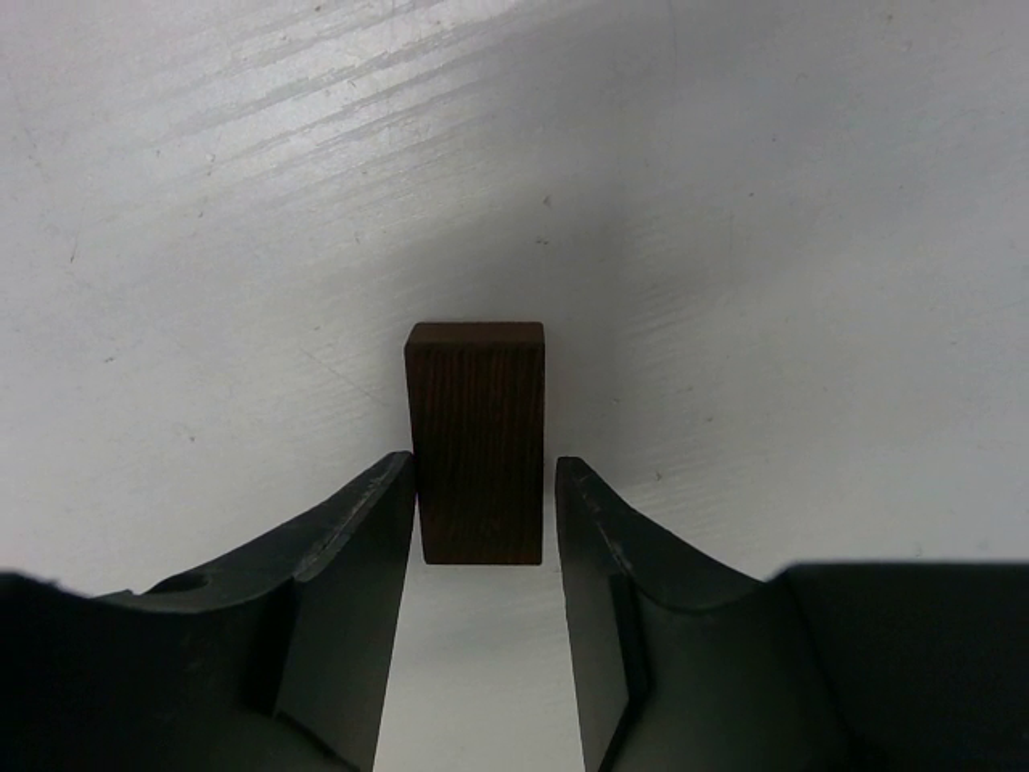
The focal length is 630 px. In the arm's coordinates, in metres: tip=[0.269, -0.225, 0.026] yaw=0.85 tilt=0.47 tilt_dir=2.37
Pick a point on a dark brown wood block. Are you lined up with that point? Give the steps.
Dark brown wood block: pixel (473, 373)
Going straight down, the gripper lands at: (485, 467)
Offset right in the image ≈ -0.002 m
Offset up in the image ≈ 0.027 m
Image right, in the arm's axes = (cos(yaw), sin(yaw)) = (cos(0.85), sin(0.85)) = (0.660, 0.751)
Image up, in the arm's axes = (-sin(yaw), cos(yaw)) = (-0.751, 0.660)
Move = offset right · image right + offset up · image up = -0.002 · (0.660, 0.751) + 0.027 · (-0.751, 0.660) = (-0.022, 0.016) m
New position = tip + move = (0.269, -0.225) + (-0.022, 0.016) = (0.247, -0.209) m
Length of the move = √((-0.022)² + 0.016²) = 0.027 m
Lined up (within 0.02 m)? 0.027 ≥ 0.02, so no
